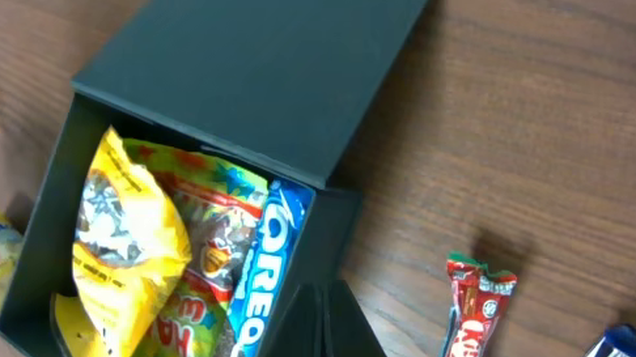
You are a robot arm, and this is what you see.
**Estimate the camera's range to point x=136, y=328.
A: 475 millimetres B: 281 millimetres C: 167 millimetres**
B

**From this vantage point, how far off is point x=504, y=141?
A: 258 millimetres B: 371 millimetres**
A

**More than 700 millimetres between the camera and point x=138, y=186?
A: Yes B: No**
B

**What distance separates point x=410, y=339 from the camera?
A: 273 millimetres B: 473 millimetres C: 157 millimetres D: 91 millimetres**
A

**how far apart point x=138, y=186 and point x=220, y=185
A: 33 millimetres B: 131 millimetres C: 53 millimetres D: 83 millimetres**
C

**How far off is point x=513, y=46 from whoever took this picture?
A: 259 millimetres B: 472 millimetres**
A

